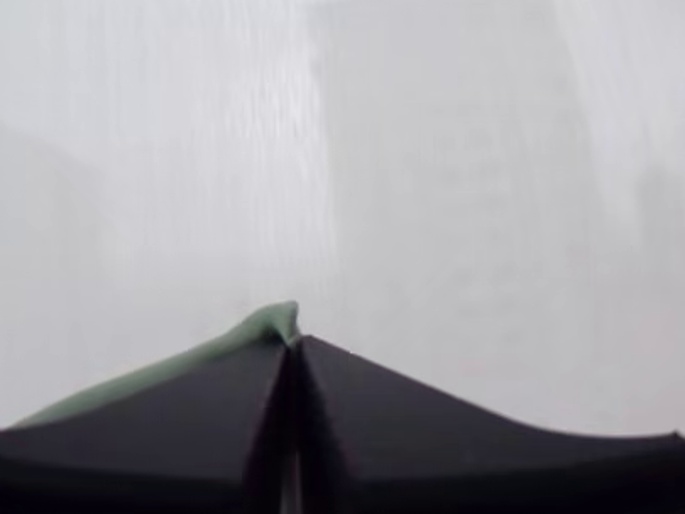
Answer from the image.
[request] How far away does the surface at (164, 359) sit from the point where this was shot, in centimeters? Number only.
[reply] 40.3
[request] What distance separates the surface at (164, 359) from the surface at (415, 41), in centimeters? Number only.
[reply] 29.1
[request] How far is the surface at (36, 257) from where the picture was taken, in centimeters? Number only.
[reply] 41.3
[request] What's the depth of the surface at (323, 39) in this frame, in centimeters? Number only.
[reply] 39.9
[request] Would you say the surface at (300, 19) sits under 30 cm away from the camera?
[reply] no
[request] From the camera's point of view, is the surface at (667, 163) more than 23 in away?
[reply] no
